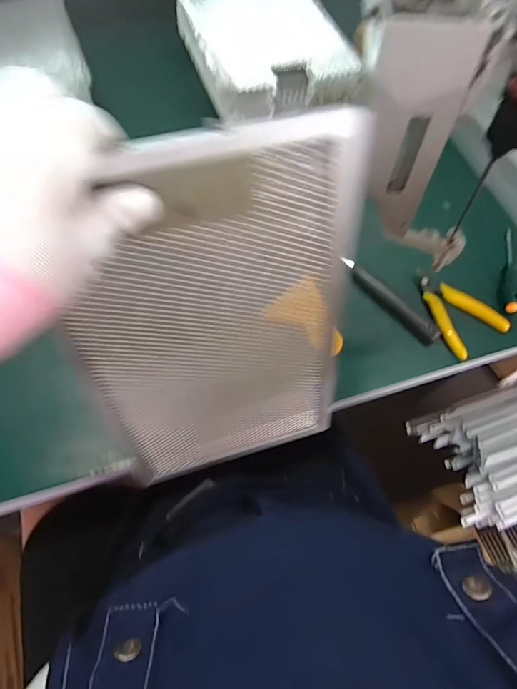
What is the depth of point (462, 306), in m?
0.498
